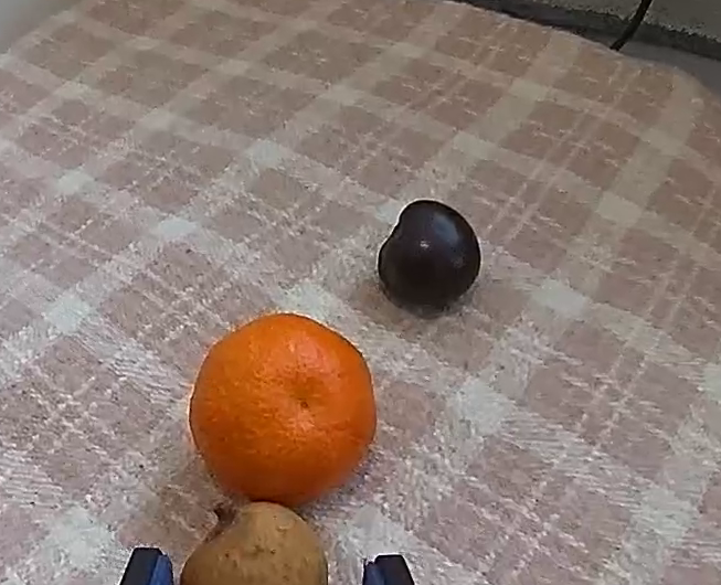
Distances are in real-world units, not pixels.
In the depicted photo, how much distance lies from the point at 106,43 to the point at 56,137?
0.065m

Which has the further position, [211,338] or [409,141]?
[409,141]

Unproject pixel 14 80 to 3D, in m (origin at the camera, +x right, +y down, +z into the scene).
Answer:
(-0.142, -0.096, 0.253)

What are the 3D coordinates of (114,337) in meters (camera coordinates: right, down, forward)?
(-0.062, 0.010, 0.164)

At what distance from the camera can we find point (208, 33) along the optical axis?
0.264 m

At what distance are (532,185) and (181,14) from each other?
17.7 cm

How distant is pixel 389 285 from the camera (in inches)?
6.57

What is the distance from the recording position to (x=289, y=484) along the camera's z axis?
12.3 cm

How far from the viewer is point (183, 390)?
6.07 inches

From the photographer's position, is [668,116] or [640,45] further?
[640,45]

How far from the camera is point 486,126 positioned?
0.212 m

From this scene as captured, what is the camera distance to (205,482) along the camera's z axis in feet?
0.457

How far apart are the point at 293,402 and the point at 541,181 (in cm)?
11.2

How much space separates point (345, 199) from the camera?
192mm

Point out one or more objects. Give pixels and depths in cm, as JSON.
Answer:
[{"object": "mandarin", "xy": [283, 408], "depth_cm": 12.1}, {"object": "dark plum", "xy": [430, 252], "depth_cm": 15.9}]

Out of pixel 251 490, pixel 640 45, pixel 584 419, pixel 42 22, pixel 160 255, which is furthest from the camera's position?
pixel 42 22

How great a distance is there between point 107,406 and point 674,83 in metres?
0.219

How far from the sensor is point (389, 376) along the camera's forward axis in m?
0.156
